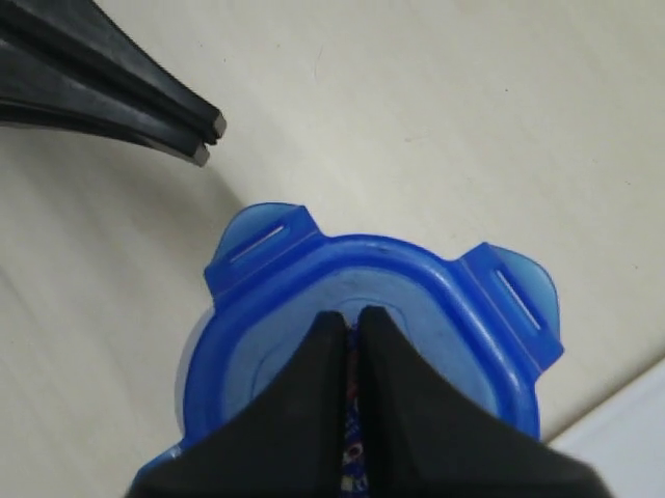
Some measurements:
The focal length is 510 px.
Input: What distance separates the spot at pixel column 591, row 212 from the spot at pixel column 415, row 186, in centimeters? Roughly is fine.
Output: 11
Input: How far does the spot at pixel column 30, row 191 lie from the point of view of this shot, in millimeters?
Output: 313
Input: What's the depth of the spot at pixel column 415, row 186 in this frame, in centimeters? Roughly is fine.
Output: 32
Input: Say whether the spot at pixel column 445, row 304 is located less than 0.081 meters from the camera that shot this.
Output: no
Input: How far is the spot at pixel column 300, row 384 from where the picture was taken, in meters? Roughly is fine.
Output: 0.08
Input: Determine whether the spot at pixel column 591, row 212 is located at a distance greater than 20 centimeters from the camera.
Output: yes
